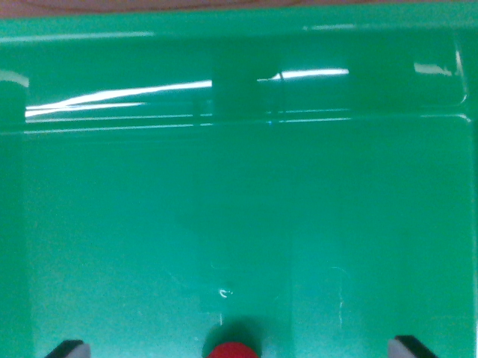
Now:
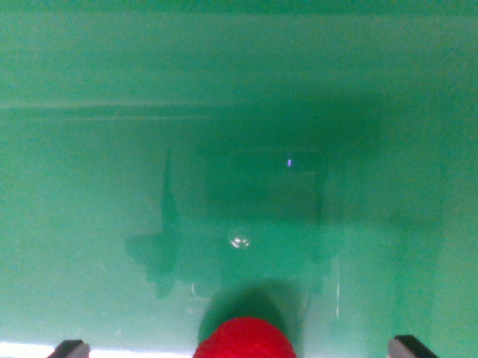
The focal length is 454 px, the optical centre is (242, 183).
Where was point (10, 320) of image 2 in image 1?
out of view
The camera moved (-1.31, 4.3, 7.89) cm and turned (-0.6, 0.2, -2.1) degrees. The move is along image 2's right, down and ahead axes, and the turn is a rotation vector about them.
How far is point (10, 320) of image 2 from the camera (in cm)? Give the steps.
In image 1: out of view, so can't triangulate
Estimated depth: about 16.8 cm
